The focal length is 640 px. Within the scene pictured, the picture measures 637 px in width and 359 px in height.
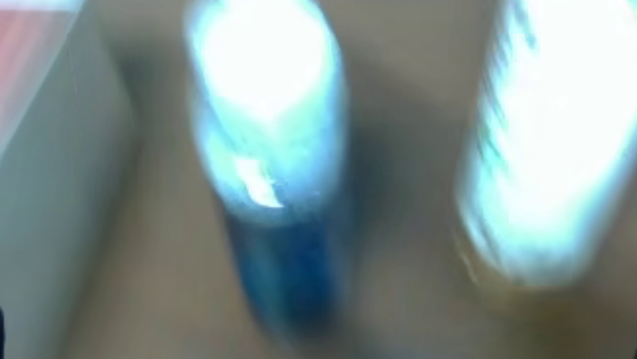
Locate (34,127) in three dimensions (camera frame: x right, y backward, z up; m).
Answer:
(-0.110, -0.245, 0.020)

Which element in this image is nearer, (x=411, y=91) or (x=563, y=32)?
(x=563, y=32)

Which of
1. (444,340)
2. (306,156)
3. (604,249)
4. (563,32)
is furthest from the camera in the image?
(604,249)

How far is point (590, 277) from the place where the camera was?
0.881ft

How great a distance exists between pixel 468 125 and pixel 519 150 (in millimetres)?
130

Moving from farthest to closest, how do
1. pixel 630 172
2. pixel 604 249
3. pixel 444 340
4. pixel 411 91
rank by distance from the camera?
pixel 411 91
pixel 630 172
pixel 604 249
pixel 444 340

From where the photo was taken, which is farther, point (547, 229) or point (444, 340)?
point (444, 340)

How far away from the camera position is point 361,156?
31.4cm

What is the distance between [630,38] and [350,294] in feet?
0.51

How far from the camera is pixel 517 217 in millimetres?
219

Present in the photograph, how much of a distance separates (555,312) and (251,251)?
0.13m

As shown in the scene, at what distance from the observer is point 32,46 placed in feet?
0.80

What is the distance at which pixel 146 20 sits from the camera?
1.277 feet

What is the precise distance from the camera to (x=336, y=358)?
253 millimetres

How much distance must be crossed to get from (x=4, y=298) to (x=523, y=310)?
0.648 ft

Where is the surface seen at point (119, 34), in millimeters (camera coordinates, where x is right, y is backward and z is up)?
(-121, -382, 88)

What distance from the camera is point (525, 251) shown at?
23.0 centimetres

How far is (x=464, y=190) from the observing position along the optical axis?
11.79 inches

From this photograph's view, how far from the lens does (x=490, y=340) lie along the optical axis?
25.5 centimetres

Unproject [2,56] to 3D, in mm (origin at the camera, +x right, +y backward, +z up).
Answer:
(-163, -324, 64)

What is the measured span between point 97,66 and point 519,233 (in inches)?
8.11

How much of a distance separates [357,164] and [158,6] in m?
0.18

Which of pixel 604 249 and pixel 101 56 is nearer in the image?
pixel 604 249
